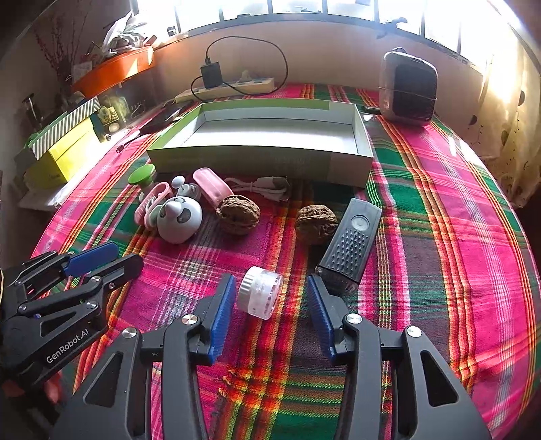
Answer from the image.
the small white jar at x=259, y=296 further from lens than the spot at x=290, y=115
no
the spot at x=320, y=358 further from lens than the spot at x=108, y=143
no
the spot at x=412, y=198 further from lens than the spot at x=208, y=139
no
